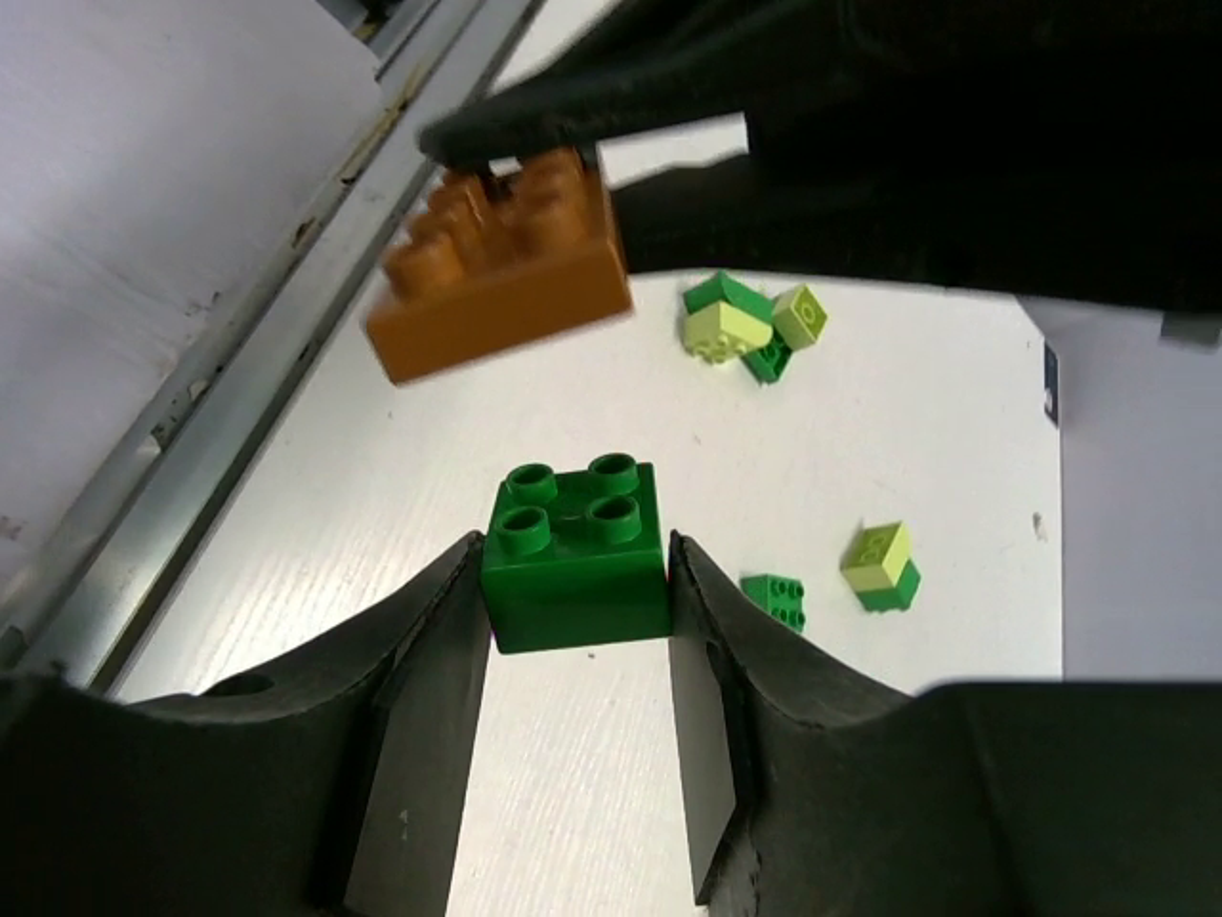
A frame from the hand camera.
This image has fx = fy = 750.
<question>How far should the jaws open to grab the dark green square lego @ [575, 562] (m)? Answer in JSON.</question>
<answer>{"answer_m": 0.030}</answer>
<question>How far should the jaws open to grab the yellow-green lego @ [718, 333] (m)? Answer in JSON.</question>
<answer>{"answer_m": 0.047}</answer>
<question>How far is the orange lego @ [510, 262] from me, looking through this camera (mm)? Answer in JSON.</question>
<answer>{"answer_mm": 91}</answer>
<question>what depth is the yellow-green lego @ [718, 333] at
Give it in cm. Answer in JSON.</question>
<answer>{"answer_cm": 44.1}</answer>
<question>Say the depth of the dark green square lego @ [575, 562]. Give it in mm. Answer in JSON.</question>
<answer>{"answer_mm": 123}</answer>
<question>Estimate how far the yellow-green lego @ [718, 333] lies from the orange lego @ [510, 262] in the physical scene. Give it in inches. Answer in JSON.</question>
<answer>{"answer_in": 14.3}</answer>
